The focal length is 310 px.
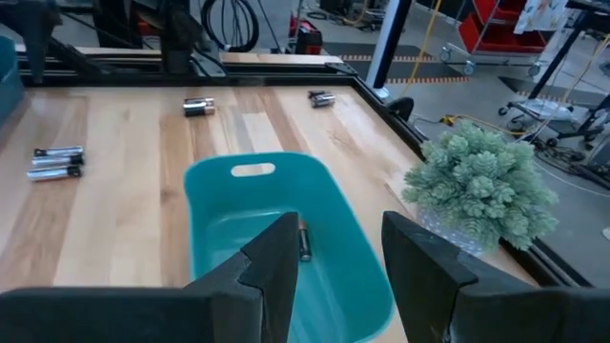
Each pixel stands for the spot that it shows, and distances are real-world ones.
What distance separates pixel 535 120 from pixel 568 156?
0.415 meters

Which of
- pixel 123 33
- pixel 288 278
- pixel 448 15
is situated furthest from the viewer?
pixel 448 15

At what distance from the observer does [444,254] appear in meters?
0.072

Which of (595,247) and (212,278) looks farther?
(595,247)

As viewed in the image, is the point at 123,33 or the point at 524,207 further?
the point at 123,33

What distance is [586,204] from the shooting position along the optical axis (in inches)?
80.67

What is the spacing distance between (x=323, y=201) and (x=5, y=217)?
32.7 cm

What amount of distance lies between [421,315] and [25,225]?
393 mm

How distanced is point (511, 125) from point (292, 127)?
2.871 m

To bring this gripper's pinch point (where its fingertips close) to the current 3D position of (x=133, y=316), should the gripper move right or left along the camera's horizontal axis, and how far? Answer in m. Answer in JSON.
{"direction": "left", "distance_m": 0.031}

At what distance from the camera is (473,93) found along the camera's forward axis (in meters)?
3.149

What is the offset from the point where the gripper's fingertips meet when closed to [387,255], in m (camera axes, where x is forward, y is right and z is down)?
(-0.013, 0.014, 0.007)

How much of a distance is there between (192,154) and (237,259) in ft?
1.299

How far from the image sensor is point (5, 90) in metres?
0.414

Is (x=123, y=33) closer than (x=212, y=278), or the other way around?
(x=212, y=278)

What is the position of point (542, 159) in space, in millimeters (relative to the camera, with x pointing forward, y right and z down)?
(2426, 1853, -108)

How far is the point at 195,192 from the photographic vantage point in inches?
12.16

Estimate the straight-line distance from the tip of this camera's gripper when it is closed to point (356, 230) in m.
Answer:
0.174

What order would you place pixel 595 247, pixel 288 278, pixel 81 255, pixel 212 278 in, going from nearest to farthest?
pixel 212 278, pixel 288 278, pixel 81 255, pixel 595 247

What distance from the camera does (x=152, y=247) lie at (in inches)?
12.41

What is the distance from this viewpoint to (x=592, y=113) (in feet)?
8.264

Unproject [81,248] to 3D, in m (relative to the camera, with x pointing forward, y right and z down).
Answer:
(0.301, -0.224, 0.074)

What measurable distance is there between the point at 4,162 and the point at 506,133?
304.0 cm

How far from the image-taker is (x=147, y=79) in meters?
0.552

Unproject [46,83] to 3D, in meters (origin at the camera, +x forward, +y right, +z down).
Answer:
(0.501, -0.431, -0.147)

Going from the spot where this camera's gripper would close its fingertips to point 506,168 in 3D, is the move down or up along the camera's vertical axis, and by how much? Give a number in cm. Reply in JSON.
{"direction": "up", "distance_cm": 2.3}

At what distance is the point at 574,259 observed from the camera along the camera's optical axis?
5.357 ft
